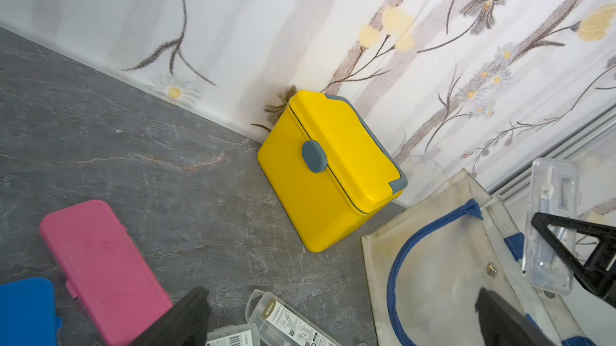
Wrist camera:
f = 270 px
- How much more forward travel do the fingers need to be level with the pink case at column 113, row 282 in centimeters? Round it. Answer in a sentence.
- The pink case at column 113, row 282 lies ahead of the gripper tips, along the gripper axis, by 10 cm.
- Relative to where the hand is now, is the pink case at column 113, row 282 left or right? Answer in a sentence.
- In the photo, the pink case at column 113, row 282 is found to the left of the gripper.
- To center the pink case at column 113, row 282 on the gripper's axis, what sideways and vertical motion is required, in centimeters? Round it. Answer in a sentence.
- The sideways and vertical offset from the gripper's axis to the pink case at column 113, row 282 is 21 cm left and 12 cm down.
